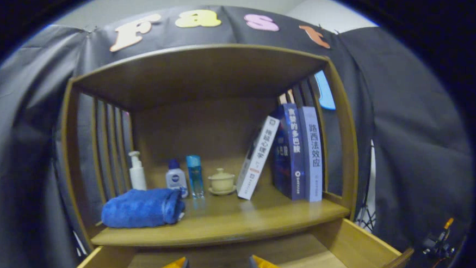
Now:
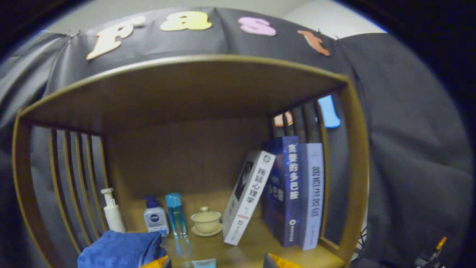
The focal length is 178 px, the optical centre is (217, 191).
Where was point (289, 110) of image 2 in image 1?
[290, 89]
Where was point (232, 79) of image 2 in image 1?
[241, 60]
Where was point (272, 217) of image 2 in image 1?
[280, 177]
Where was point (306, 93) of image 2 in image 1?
[301, 73]
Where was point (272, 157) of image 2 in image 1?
[277, 121]
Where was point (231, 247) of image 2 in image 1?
[244, 201]
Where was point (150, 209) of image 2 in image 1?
[172, 170]
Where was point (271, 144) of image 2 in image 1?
[275, 112]
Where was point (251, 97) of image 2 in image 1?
[257, 76]
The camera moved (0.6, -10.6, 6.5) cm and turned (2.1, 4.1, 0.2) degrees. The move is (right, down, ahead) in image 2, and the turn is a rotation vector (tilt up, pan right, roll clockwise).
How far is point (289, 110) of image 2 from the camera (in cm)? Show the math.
Match in image 1: (290, 89)
Lens distortion: too large to triangulate
Depth ≈ 38.3 cm
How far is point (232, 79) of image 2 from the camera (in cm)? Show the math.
Match in image 1: (241, 60)
Lens distortion: too large to triangulate
Depth ≈ 21.9 cm
